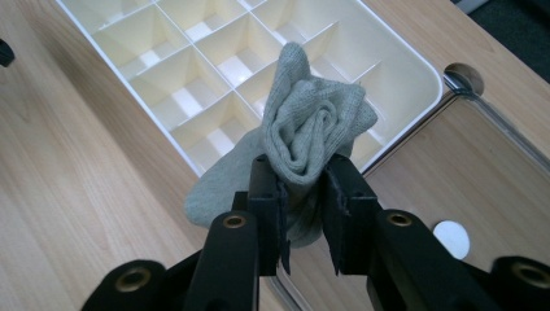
9.9 centimetres: is the white divider box located at (415,58) farther than that from the camera? Reply YES or NO.
YES
Distance from the rolled grey sock located at (305,130) to the point at (436,115)? No need to be exact. Don't use digits.
Twenty-seven centimetres
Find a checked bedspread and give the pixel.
Not found
Using depth, how far is the point at (22,218) from the point at (401,46)? No need to be exact. Don't use digits.
Thirty-five centimetres
